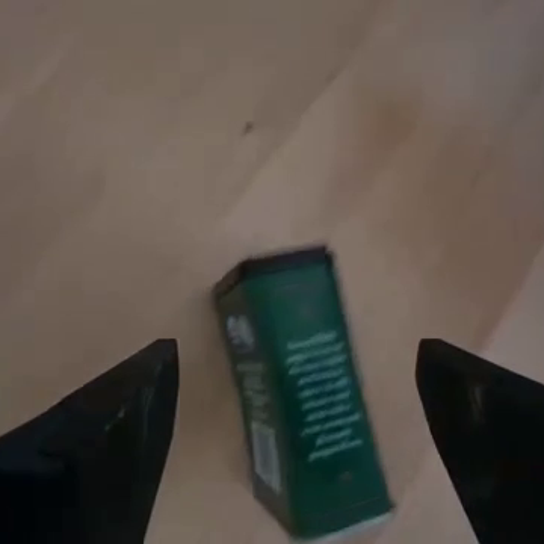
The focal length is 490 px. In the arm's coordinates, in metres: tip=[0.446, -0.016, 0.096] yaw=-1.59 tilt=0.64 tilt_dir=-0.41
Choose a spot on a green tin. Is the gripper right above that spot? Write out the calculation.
Green tin: pixel (301, 389)
Where the gripper would land: (257, 369)
Gap right in the picture ≈ 0.011 m
Gap up in the picture ≈ -0.006 m
Picture right, in the arm's axes = (cos(yaw), sin(yaw)) = (cos(-1.59), sin(-1.59)) = (-0.019, -1.000)
Picture up, in the arm's axes = (-sin(yaw), cos(yaw)) = (1.000, -0.019)
Move = gap right × picture right + gap up × picture up = 0.011 × (-0.019, -1.000) + (-0.006) × (1.000, -0.019) = (-0.006, -0.011) m
New position = tip + move = (0.446, -0.016) + (-0.006, -0.011) = (0.440, -0.027) m
Length of the move = √((-0.006)² + (-0.011)²) = 0.013 m
Lined up (within 0.02 m)? 0.013 < 0.02, so yes
